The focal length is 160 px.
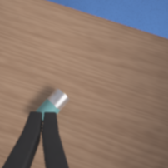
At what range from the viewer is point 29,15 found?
250 millimetres

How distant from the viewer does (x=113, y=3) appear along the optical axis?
3.467ft

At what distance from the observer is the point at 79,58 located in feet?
0.848

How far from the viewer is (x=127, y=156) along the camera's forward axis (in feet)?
0.843

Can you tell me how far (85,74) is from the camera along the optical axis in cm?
25.8
